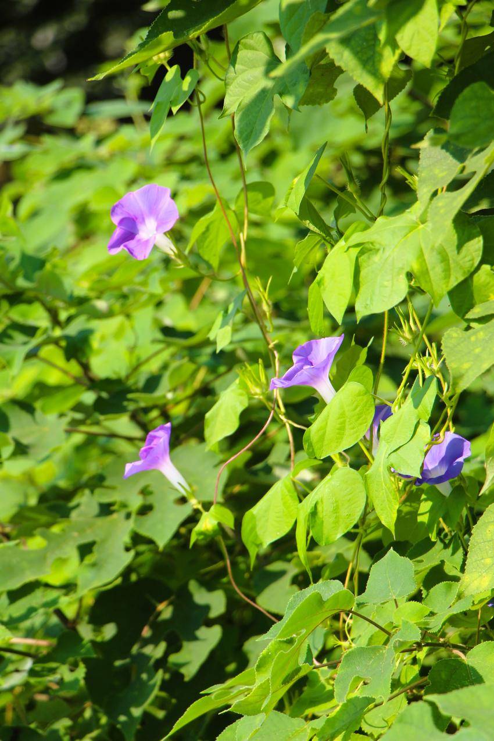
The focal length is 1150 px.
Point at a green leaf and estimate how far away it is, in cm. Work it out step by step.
Pixel: (291, 645)
Opposite edges: (246, 713), (334, 582)
Span in the image = √((334 - 246)² + (713 - 582)²) = 158 px
True span ≈ 8.8 cm
Depth = focal length · true span / span in the image = 1150 · 8.8 / 158 = 64.1 cm
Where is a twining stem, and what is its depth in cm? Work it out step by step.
Pixel: (235, 239)
Opposite edges: (197, 93), (272, 364)
Span in the image = √((272 - 197)² + (364 - 93)²) = 281 px
True span ≈ 19.3 cm
Depth = focal length · true span / span in the image = 1150 · 19.3 / 281 = 79.0 cm
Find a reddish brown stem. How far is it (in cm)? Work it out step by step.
Pixel: (242, 451)
Opposite edges: (213, 503), (275, 402)
Span in the image = √((275 - 213)² + (503 - 402)²) = 119 px
True span ≈ 7.7 cm
Depth = focal length · true span / span in the image = 1150 · 7.7 / 119 = 74.4 cm
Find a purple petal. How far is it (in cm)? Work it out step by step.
Pixel: (312, 367)
Opposite edges: (271, 389), (343, 335)
Span in the image = √((343 - 271)² + (389 - 335)²) = 90 px
True span ≈ 5.6 cm
Depth = focal length · true span / span in the image = 1150 · 5.6 / 90 = 71.6 cm
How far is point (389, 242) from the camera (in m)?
0.64
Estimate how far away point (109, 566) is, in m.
0.90
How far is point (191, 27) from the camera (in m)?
0.67
